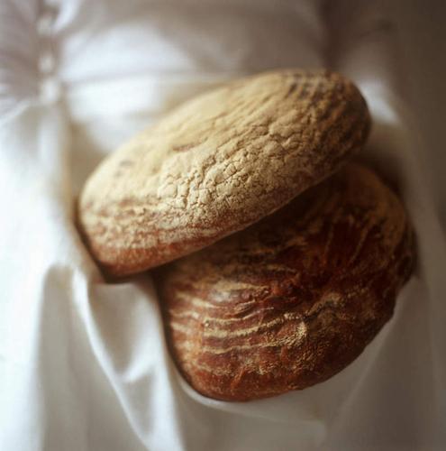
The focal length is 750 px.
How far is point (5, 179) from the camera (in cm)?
67.7
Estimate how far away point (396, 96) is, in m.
0.74
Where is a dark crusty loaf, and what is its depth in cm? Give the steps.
Position in the image: (219, 167)
Endpoints: (86, 237), (359, 94)
Span in pixels = √((359 - 86)² + (237 - 94)²) = 308 px
True span ≈ 24.0 cm
Distance = focal length · true span / span in pixels = 750 · 24.0 / 308 = 58.4 cm
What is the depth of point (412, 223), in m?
0.67
